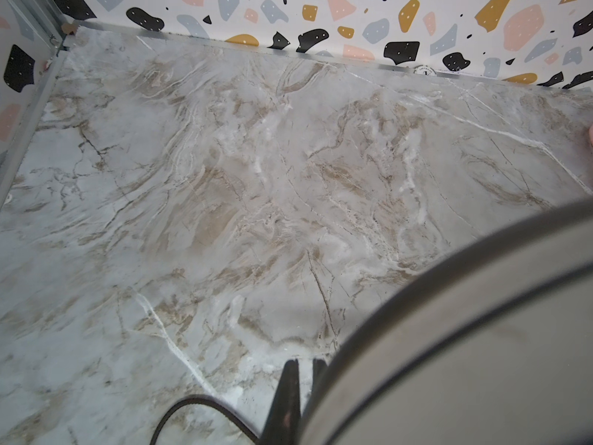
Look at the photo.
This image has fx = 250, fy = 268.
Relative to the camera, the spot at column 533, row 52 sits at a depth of 40.6 centimeters.
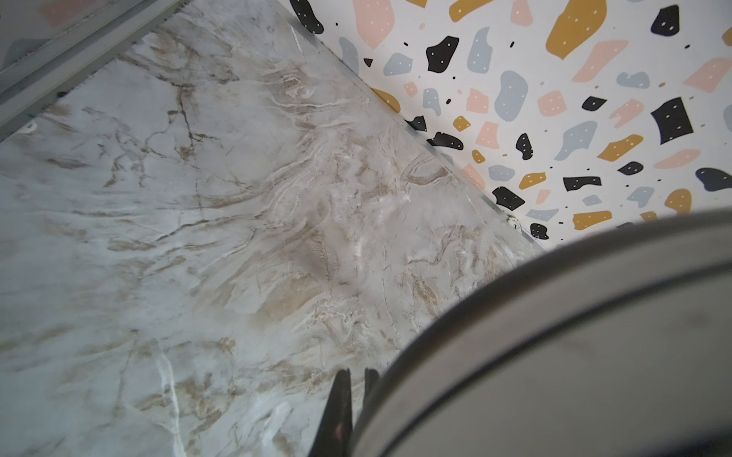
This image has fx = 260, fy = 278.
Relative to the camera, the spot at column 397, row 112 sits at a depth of 39.1 centimeters.
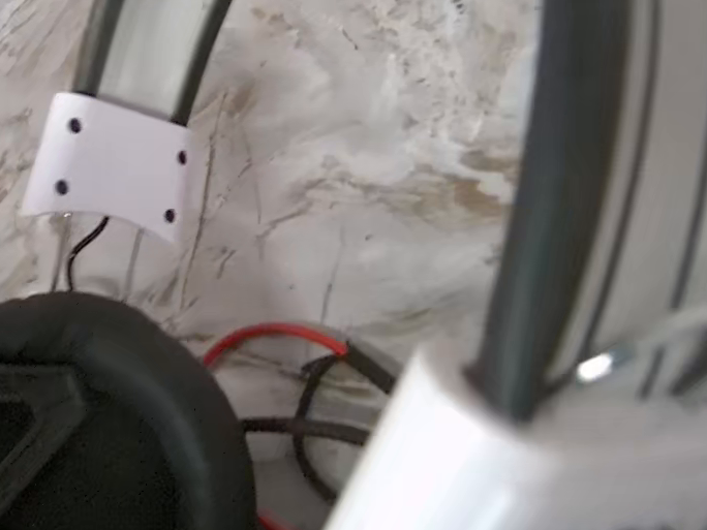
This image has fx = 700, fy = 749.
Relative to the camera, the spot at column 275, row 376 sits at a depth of 22.0 centimeters.
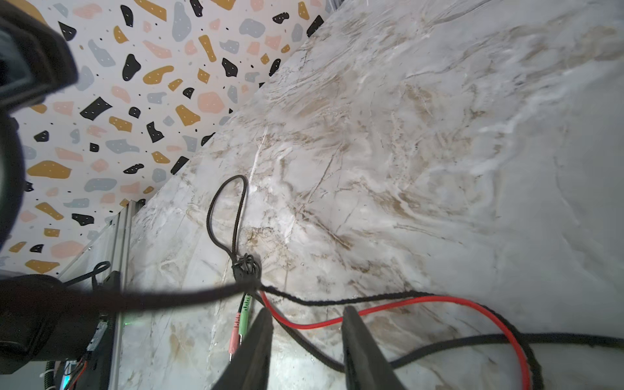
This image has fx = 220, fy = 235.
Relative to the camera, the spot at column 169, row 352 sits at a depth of 26.6 centimeters.
